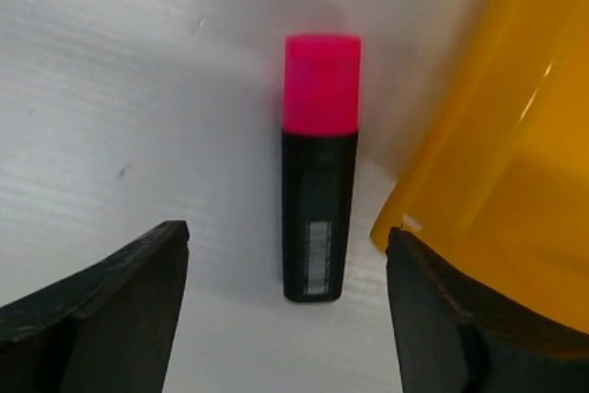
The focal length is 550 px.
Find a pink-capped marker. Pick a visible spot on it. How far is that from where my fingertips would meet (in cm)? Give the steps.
Where the fingertips would meet: pixel (283, 237), depth ≈ 14.9 cm
Pink-capped marker: pixel (322, 64), depth ≈ 18.1 cm
Forward = object depth - fingertip depth = 18.1 - 14.9 = 3.2 cm
Right of the fingertips ≈ 1.2 cm
Down from the fingertips ≈ -5.4 cm
Straight-line distance = sqrt(forward^2 + right^2 + down^2) = sqrt(3.2^2 + 1.2^2 + (-5.4)^2) = 6.4 cm
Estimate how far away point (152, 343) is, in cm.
11.7
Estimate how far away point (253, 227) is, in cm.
21.6
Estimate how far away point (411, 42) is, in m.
0.20
